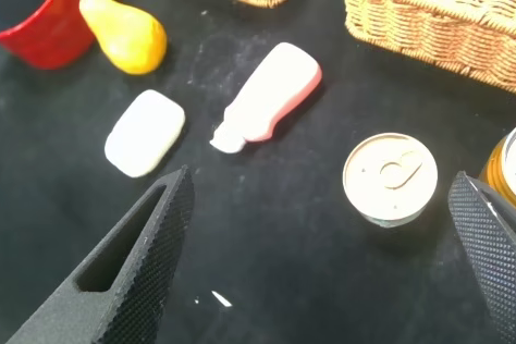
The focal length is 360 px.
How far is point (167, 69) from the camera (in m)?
0.402
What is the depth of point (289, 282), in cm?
28.9
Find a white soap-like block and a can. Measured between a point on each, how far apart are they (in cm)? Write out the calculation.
White soap-like block: pixel (146, 132), depth ≈ 36.5 cm
Can: pixel (390, 169), depth ≈ 25.8 cm
Gap in the image plane ≈ 22.8 cm
Depth gap = 36.5 - 25.8 = 10.7 cm
Total distance = sqrt(gap in the image plane^2 + depth gap^2) = sqrt(22.8^2 + 10.7^2) = 25.2 cm
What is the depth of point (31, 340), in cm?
6.7
